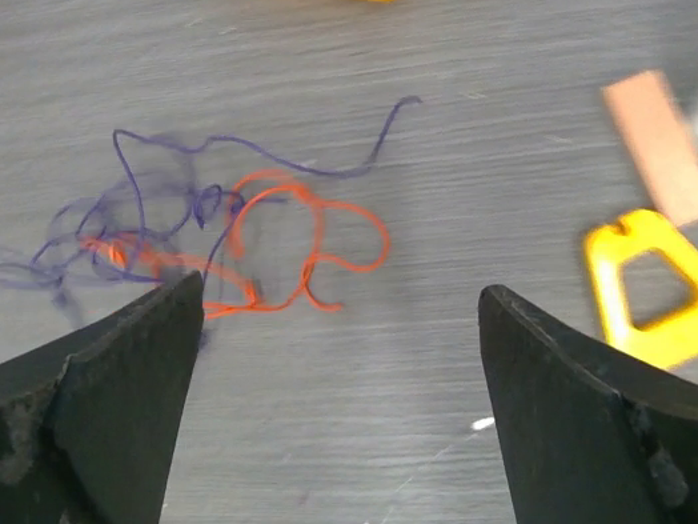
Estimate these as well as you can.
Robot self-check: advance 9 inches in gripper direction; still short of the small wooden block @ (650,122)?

nope

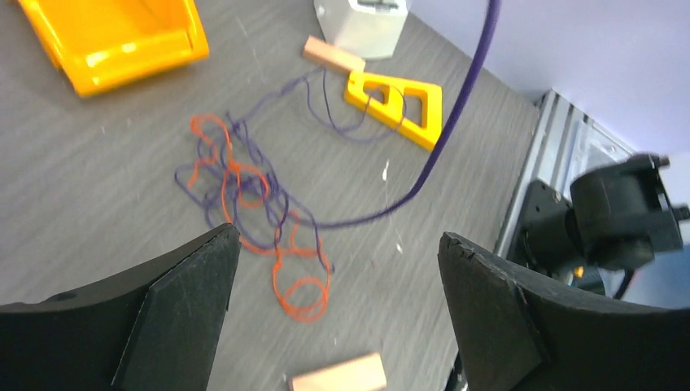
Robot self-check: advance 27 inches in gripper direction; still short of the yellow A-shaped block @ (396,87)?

nope

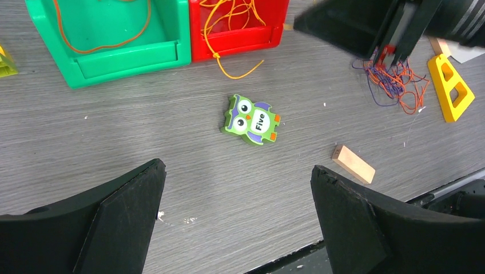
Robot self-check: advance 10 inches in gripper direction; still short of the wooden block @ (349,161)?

nope

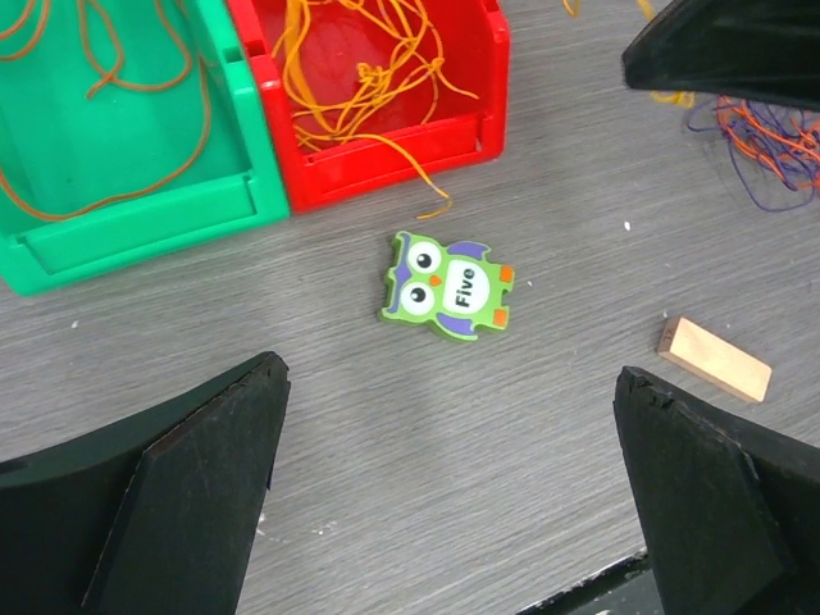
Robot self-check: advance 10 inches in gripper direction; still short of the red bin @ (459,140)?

nope

